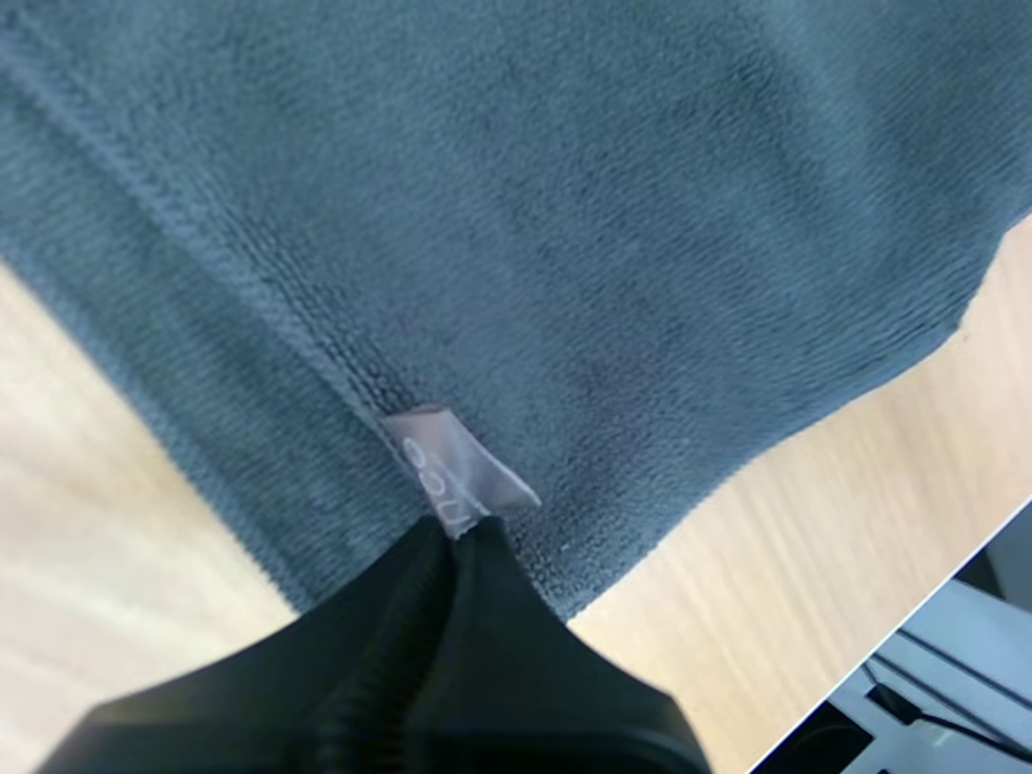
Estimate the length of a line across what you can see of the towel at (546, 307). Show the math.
Physical span ≈ 20.7 cm
Opposite edges: (50, 307), (963, 307)
Span in pixels = 963 − 50 = 913 px
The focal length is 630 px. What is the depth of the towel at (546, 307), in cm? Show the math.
Distance = focal length × physical span ÷ span in pixels = 630 × 20.7 ÷ 913 = 14.3 cm
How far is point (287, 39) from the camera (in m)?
0.112
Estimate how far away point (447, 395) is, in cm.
13.2
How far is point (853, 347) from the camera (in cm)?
16.3
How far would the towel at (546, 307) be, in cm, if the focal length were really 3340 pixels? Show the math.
Distance = focal length × physical span ÷ span in pixels = 3340 × 20.7 ÷ 913 = 75.7 cm
